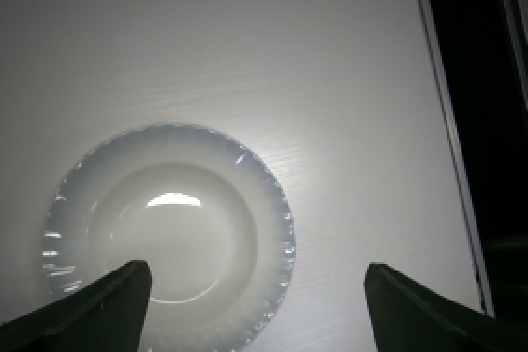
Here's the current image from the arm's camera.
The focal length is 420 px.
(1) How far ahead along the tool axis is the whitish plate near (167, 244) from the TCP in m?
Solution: 0.121 m.
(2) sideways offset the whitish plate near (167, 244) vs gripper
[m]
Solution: Left by 0.070 m.
